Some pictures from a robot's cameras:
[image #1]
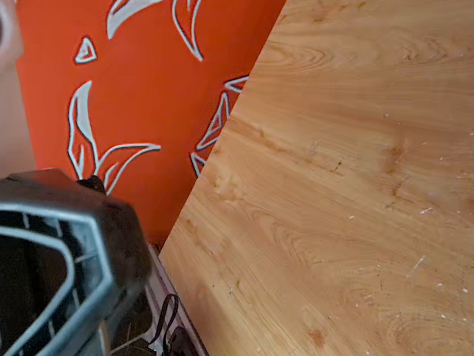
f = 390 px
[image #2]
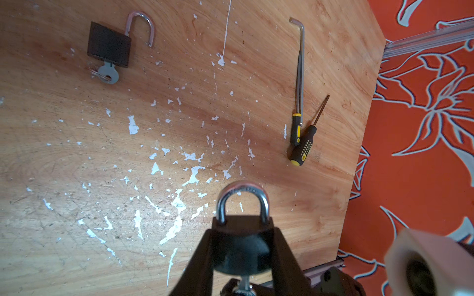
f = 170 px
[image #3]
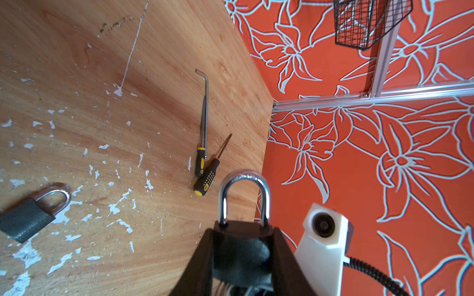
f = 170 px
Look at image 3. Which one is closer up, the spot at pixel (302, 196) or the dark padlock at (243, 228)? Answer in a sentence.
Between the spot at pixel (302, 196) and the dark padlock at (243, 228), the lens is nearest to the dark padlock at (243, 228).
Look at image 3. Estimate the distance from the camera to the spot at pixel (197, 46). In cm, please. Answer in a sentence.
The z-distance from the camera to the spot at pixel (197, 46) is 37.6 cm.
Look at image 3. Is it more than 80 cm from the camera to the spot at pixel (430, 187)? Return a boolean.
false
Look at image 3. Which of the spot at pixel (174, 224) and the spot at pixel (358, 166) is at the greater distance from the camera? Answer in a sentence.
Between the spot at pixel (358, 166) and the spot at pixel (174, 224), the one that lies farther from the camera is the spot at pixel (358, 166).
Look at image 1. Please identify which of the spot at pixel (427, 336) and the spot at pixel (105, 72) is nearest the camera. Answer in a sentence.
Weighing the spot at pixel (427, 336) against the spot at pixel (105, 72) for camera distance, the nearer is the spot at pixel (427, 336).
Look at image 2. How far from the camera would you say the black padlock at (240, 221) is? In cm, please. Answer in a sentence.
The depth at the black padlock at (240, 221) is 8.9 cm.
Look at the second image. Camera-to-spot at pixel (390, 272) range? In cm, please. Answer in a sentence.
The photo places the spot at pixel (390, 272) at a depth of 9.3 cm.
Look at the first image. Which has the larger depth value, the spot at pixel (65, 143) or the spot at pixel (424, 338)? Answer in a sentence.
Between the spot at pixel (424, 338) and the spot at pixel (65, 143), the one that lies farther from the camera is the spot at pixel (65, 143).
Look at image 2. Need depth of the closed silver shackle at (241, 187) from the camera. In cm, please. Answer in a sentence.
Measured from the camera, the closed silver shackle at (241, 187) is 8.4 cm away.
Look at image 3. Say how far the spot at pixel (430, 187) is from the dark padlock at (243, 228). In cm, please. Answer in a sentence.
As the crow flies, the spot at pixel (430, 187) to the dark padlock at (243, 228) is 68.8 cm.
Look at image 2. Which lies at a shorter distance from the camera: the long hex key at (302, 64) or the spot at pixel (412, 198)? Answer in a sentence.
In the comparison between the long hex key at (302, 64) and the spot at pixel (412, 198), the closer to the camera is the long hex key at (302, 64).
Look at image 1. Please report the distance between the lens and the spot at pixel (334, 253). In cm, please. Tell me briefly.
The depth of the spot at pixel (334, 253) is 41.2 cm.
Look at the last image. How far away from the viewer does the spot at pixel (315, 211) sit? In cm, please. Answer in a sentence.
From the lens, the spot at pixel (315, 211) is about 16.7 cm away.
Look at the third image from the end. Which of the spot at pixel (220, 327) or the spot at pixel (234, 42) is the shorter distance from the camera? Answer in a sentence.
Checking the spot at pixel (220, 327) against the spot at pixel (234, 42), the one with less depth is the spot at pixel (220, 327).
